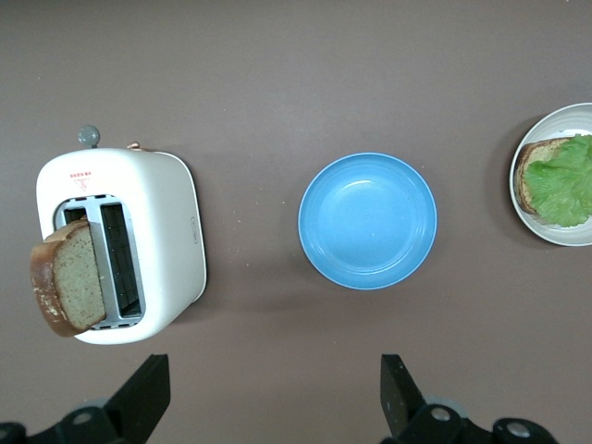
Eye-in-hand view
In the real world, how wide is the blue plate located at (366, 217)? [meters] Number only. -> 0.197
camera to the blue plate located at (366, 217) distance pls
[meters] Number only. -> 0.533
